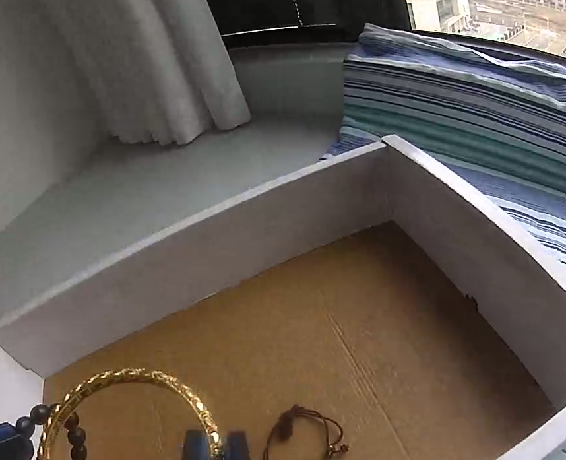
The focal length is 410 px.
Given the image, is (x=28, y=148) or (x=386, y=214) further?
(x=28, y=148)

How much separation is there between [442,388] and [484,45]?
54.1cm

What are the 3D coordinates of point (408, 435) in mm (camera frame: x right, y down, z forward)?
(101, 148, 271)

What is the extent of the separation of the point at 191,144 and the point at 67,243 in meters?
0.300

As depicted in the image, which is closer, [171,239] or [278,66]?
[171,239]

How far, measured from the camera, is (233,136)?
2.448 feet

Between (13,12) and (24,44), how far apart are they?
88 millimetres

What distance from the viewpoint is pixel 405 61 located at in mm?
553

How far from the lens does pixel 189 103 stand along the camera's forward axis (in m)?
0.738

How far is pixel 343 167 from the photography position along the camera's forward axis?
0.401m

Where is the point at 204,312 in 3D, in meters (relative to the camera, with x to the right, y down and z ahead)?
(-0.082, 0.085, 0.411)

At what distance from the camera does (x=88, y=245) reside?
593 mm

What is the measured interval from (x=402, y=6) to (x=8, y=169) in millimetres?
855

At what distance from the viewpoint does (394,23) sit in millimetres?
636

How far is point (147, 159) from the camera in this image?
770 mm

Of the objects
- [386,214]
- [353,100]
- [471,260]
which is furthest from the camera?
[353,100]

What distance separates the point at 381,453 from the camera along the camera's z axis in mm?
265
